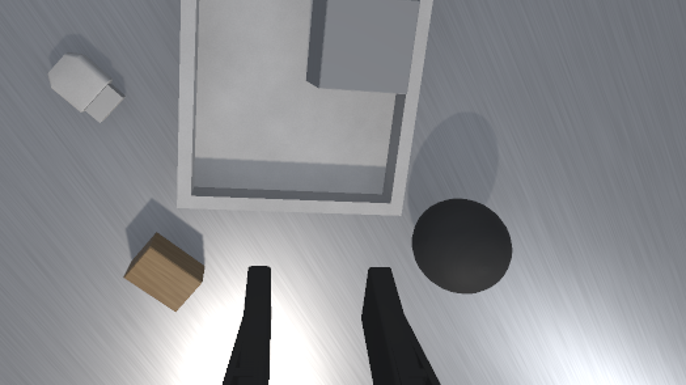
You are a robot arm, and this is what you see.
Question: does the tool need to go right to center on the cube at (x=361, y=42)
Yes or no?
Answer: yes

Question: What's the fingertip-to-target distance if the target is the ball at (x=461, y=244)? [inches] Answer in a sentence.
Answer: The distance separating the ball at (x=461, y=244) from the fingertips is 5.9 inches.

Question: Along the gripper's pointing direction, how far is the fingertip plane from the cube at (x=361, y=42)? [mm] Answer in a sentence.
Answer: Depth-wise, along the approach, the cube at (x=361, y=42) lies in front of the fingers by 124 millimeters.

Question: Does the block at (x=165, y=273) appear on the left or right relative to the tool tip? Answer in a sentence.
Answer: The block at (x=165, y=273) lies to the gripper's left.

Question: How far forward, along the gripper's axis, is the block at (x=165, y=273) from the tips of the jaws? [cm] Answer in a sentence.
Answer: The along-axis distance from the fingertips to the block at (x=165, y=273) works out to 10.4 centimeters.

